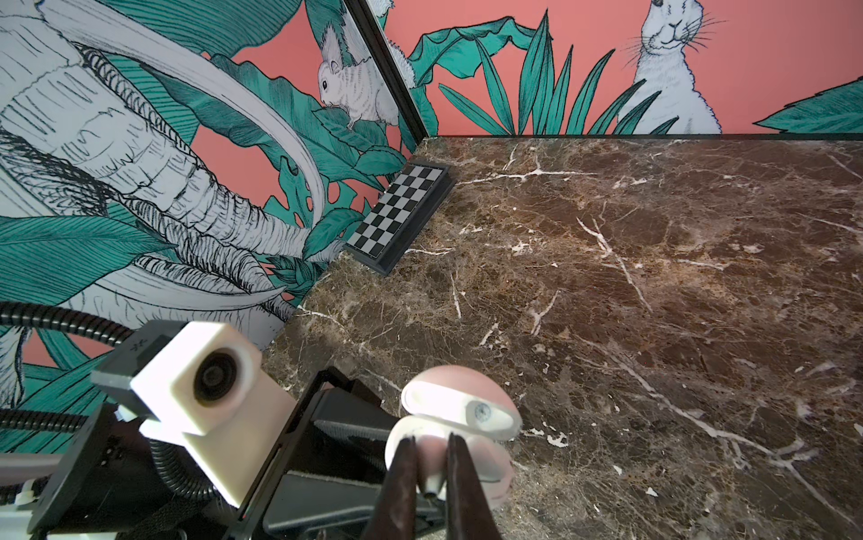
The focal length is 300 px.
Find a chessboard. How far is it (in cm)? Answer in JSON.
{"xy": [379, 242], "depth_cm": 59.2}
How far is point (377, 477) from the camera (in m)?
0.176
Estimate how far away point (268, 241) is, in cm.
63.1
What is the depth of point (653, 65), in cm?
44.5
